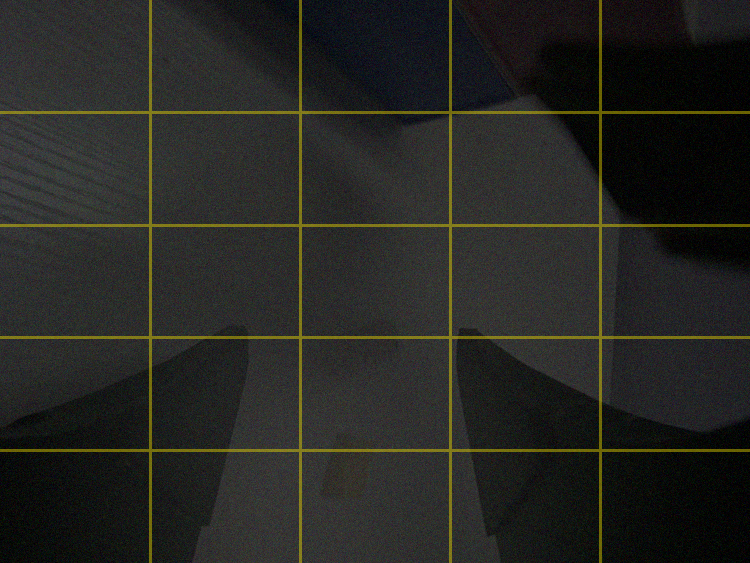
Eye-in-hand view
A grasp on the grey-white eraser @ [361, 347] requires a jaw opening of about 0.9 inches.
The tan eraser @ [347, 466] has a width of 0.9 inches.
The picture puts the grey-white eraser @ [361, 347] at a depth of 10.3 inches.
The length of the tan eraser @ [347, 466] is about 1.3 inches.
